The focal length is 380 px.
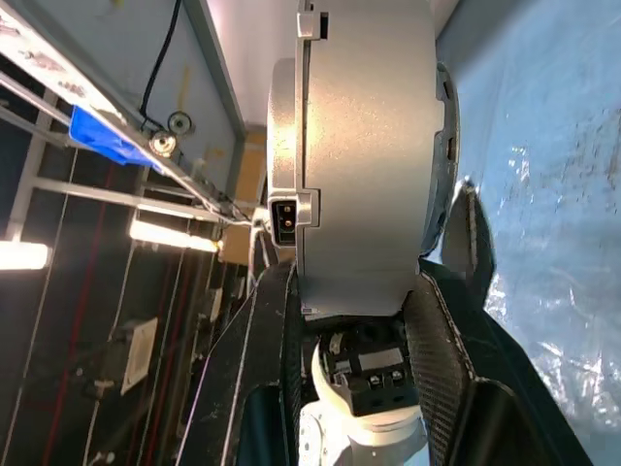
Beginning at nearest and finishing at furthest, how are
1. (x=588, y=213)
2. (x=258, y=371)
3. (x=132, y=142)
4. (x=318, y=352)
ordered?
(x=258, y=371) → (x=318, y=352) → (x=588, y=213) → (x=132, y=142)

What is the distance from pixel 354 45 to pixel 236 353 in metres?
0.062

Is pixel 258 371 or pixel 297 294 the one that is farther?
pixel 297 294

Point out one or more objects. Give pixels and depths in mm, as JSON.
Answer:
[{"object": "lid", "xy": [283, 136], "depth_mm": 82}]

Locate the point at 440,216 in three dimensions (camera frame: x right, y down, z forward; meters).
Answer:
(0.031, -0.005, 0.090)

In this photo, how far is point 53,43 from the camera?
1.242 ft

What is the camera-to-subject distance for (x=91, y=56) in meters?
0.442

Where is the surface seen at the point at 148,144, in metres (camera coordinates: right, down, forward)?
(-0.254, -0.148, 0.615)

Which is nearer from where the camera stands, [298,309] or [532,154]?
[298,309]

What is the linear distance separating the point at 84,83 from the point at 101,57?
0.127 ft

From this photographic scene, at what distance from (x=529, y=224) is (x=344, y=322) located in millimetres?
198

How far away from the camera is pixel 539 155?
0.304m

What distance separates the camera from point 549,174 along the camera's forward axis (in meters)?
0.285

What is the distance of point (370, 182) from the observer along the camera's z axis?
7.4cm

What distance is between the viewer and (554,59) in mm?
311

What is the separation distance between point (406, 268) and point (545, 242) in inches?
9.50

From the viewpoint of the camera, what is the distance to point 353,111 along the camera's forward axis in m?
0.073

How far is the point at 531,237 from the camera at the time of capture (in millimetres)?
289
